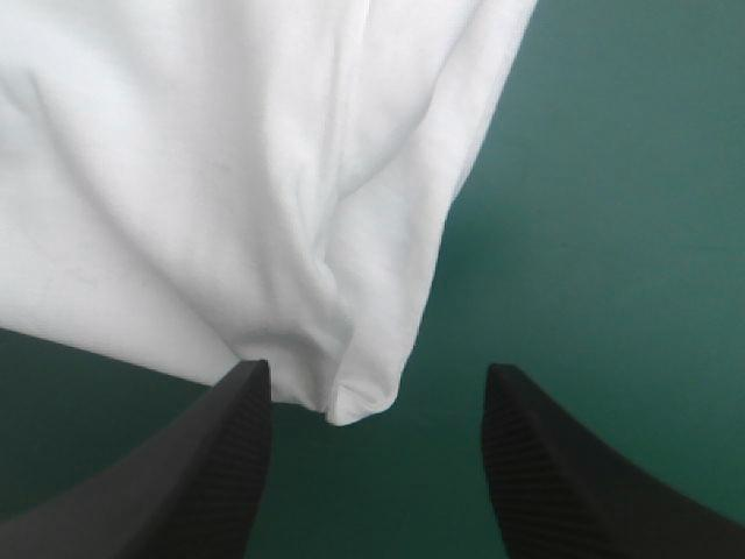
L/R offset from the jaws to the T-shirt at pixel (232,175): Left by 4cm.
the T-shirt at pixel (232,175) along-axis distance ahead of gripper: 4cm.
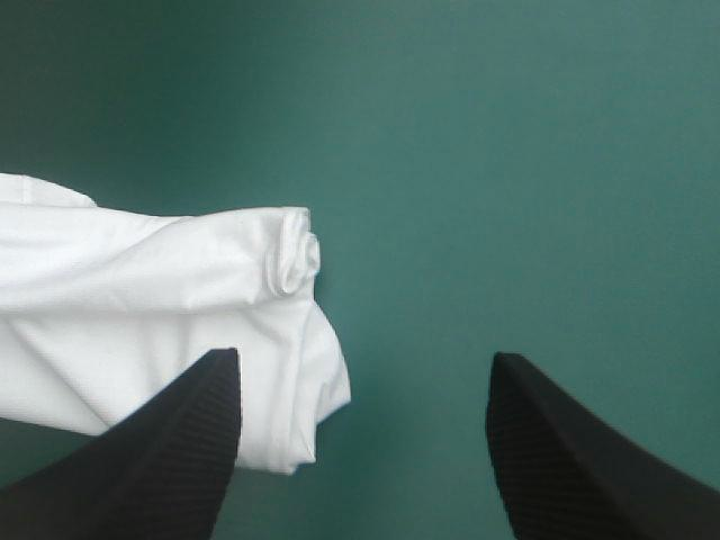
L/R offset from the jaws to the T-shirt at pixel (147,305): Left by 12cm.
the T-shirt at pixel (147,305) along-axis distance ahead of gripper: 18cm.
